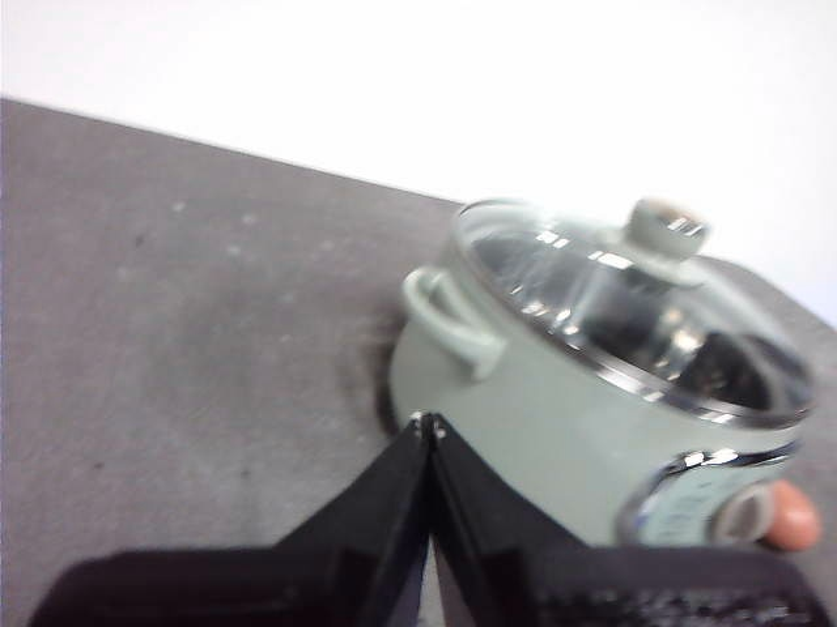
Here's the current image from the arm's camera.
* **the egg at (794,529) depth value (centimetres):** 42.7
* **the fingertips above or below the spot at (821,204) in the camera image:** below
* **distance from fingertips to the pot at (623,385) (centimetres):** 16.9
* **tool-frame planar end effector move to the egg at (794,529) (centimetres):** 26.3 right, 22.3 down
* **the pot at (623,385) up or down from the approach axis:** down
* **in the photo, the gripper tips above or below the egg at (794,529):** above
